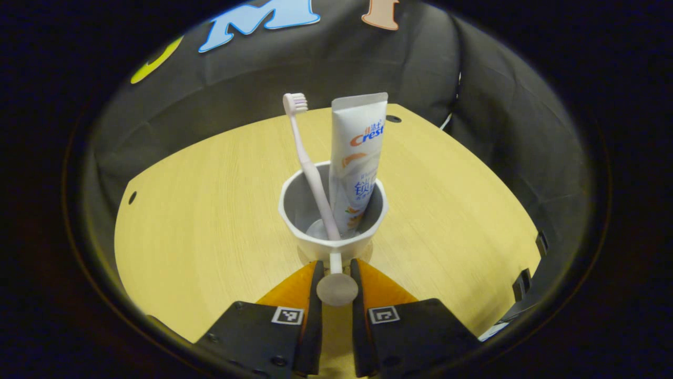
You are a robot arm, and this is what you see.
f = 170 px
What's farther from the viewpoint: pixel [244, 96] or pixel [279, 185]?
pixel [244, 96]
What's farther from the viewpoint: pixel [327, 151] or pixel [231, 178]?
pixel [327, 151]
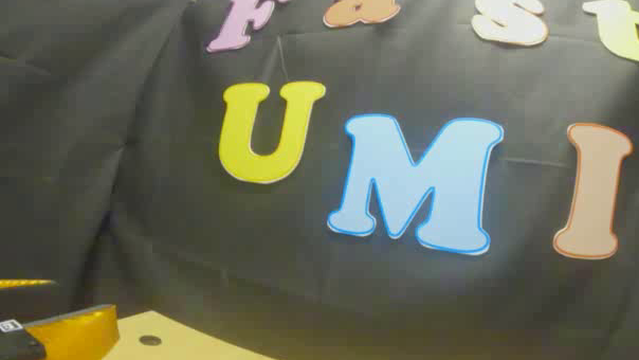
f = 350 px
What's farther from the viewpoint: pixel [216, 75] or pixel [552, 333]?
pixel [216, 75]
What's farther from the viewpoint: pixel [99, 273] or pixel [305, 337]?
pixel [99, 273]
